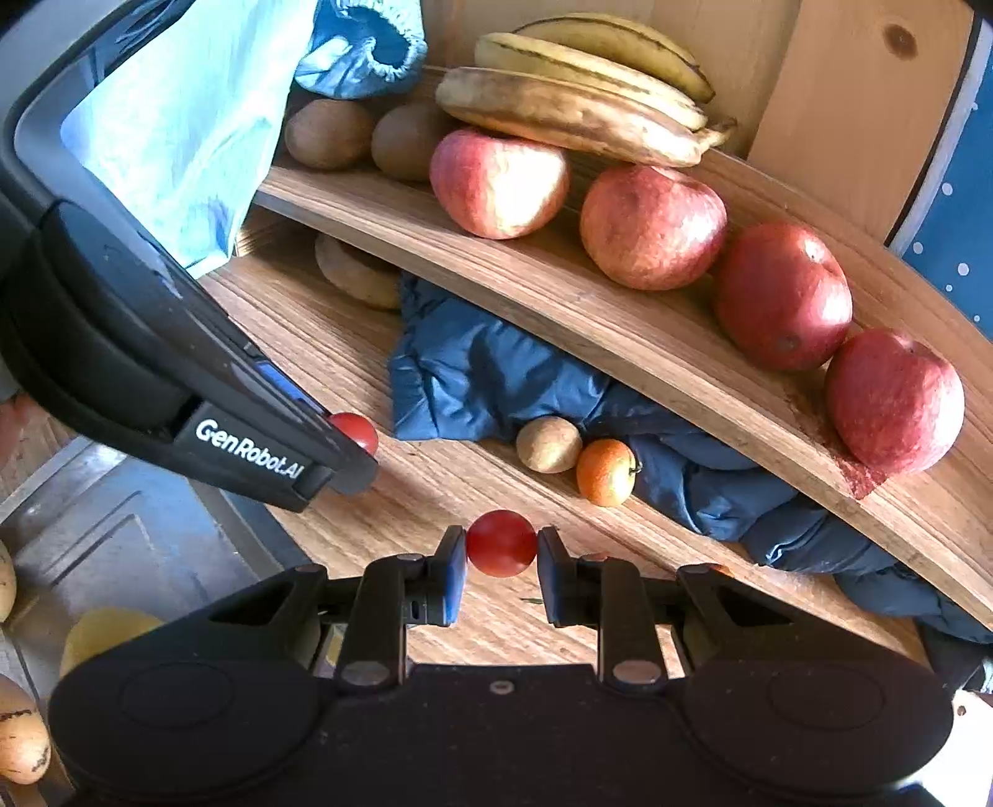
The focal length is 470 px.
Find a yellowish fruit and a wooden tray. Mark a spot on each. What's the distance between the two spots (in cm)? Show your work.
Yellowish fruit: at (550, 444), depth ≈ 20.2 cm
Wooden tray: at (322, 337), depth ≈ 25.3 cm
Gap across the image ≈ 13.9 cm
Depth gap = 25.3 - 20.2 = 5.1 cm
Straight-line distance = √(gap across the image² + depth gap²) = √(13.9² + 5.1²) = 14.8 cm
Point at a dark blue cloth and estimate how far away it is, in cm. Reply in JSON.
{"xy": [467, 377], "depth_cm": 21.9}
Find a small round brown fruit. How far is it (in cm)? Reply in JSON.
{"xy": [329, 135], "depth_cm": 23.0}
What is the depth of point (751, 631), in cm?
6.3
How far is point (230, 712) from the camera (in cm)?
4.2
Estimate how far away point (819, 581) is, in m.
0.196
